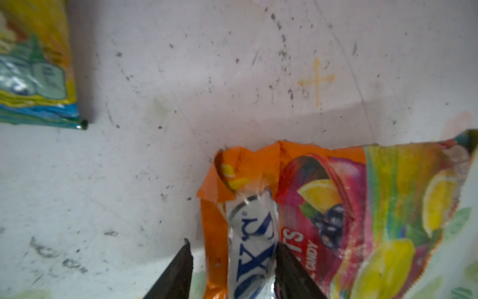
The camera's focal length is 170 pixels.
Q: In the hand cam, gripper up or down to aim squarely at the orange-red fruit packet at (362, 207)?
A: up
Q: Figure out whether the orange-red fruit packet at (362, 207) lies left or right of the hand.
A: right
